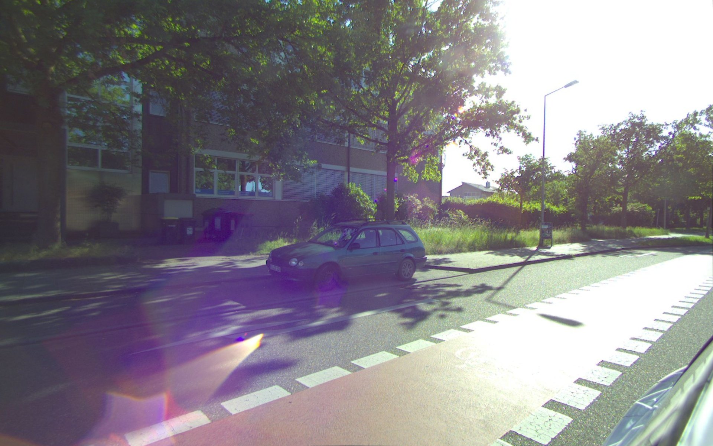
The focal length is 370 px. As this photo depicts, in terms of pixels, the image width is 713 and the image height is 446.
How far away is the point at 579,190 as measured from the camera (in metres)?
32.9

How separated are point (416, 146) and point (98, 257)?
1288 cm

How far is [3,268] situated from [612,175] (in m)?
38.5

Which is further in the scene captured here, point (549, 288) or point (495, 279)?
point (495, 279)

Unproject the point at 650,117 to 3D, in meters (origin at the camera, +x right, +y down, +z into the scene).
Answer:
(30.33, -9.92, 37.43)

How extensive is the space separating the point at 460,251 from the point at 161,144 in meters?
15.0

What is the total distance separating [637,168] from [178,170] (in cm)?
4057

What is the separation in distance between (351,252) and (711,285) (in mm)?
8419

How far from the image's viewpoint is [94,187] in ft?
52.2

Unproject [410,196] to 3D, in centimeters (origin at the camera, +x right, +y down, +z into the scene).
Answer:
(406, -146, 2533)

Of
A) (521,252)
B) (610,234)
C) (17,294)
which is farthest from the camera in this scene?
(610,234)

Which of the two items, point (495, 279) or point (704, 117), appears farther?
point (704, 117)

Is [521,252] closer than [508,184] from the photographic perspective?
Yes

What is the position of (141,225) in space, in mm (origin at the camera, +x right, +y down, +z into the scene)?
(-9770, 320, 17100)

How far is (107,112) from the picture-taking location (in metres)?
6.01

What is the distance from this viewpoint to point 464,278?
9.71 m

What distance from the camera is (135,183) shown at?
16.9 meters

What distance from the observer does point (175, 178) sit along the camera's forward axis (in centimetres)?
1866

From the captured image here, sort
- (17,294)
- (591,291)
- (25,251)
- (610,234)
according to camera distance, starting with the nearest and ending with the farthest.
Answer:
(17,294) → (591,291) → (25,251) → (610,234)

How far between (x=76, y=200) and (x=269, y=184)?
1009cm

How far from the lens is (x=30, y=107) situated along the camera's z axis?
342 inches

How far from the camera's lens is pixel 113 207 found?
1643 centimetres

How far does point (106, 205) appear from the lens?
14205mm
